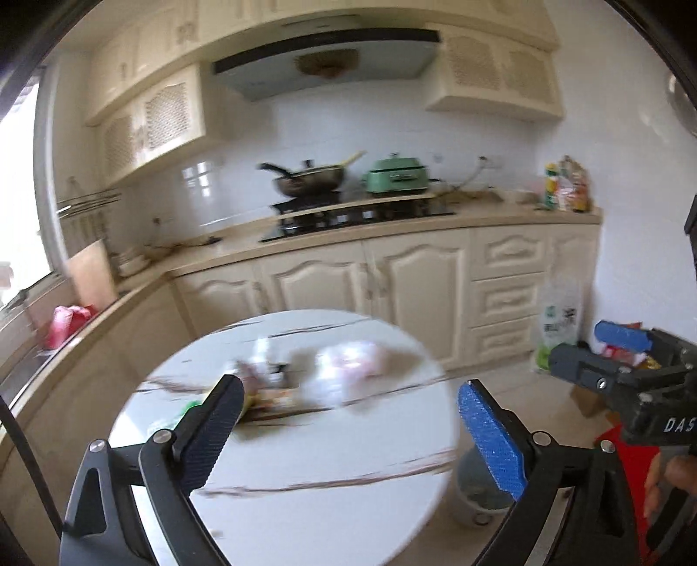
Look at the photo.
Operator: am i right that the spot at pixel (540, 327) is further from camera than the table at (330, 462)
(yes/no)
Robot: Yes
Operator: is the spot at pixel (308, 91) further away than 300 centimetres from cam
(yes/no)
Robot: No
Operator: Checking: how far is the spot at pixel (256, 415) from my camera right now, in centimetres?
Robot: Approx. 31.5 centimetres
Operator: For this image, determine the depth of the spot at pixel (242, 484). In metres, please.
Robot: Approx. 0.224 metres
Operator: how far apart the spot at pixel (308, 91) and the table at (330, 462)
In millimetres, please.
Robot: Approx. 1622 millimetres
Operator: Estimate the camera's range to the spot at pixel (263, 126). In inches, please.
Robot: Approx. 47.5 inches
